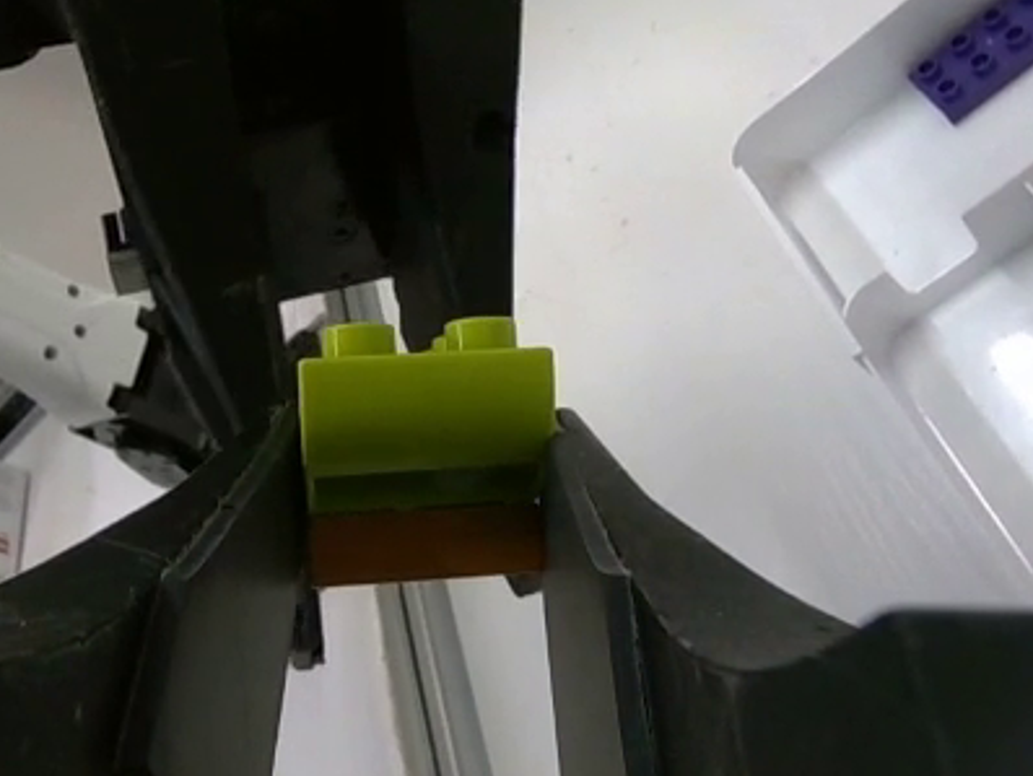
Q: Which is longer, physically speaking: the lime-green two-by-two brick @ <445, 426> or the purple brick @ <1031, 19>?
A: the purple brick
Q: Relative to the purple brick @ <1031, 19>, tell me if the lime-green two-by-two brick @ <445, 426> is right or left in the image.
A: left
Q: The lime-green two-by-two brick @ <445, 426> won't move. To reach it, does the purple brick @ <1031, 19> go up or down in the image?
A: down
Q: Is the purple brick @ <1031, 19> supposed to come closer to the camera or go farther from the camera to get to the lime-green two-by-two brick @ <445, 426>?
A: closer
